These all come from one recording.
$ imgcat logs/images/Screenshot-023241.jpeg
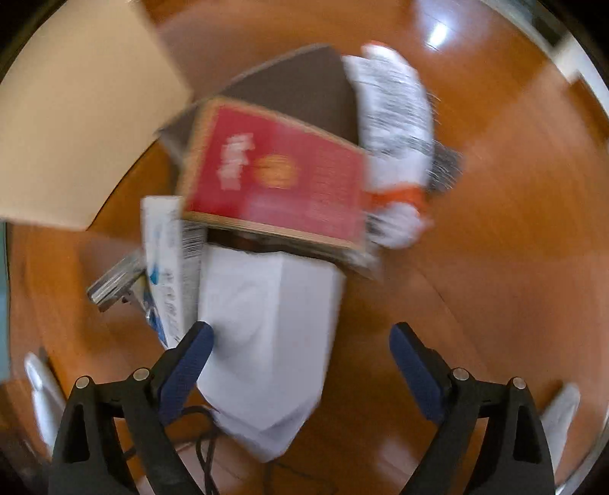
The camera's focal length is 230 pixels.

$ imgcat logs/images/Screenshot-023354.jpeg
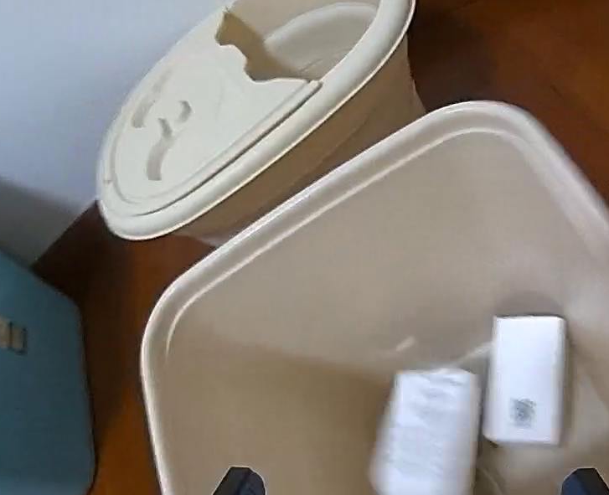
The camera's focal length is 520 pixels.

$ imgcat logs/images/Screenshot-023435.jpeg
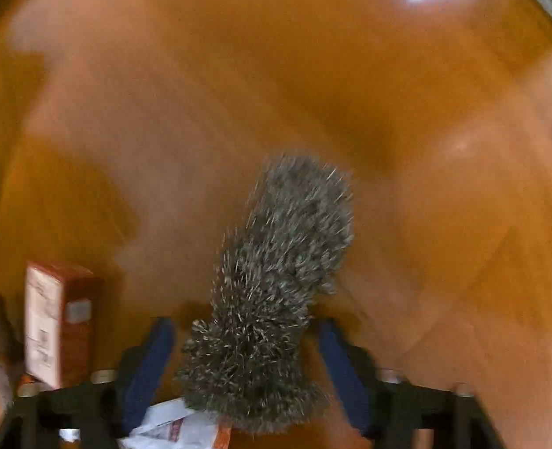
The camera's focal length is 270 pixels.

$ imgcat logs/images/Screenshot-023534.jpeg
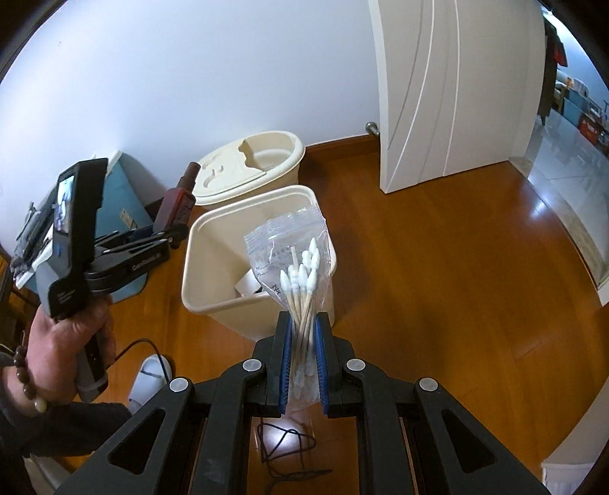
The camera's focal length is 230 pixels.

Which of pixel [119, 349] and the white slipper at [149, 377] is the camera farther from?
Pixel [119, 349]
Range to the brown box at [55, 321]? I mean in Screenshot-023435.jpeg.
3.8 inches
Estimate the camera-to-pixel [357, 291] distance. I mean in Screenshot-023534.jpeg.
21.9 inches
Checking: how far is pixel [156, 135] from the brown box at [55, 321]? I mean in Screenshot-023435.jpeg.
4.6 inches
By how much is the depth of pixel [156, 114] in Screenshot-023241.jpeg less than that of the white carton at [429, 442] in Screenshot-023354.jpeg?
6.7 inches
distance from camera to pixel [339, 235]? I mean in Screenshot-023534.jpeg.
25.9 inches
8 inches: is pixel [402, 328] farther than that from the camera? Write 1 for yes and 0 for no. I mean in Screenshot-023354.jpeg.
1
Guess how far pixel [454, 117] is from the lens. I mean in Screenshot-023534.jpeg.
20.1 inches
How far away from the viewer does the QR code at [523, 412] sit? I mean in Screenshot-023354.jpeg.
13.3 inches
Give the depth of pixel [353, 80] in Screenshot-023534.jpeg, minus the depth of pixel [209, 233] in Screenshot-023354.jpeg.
4.9 inches
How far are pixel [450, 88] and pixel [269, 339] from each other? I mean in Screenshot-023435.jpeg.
8.2 inches
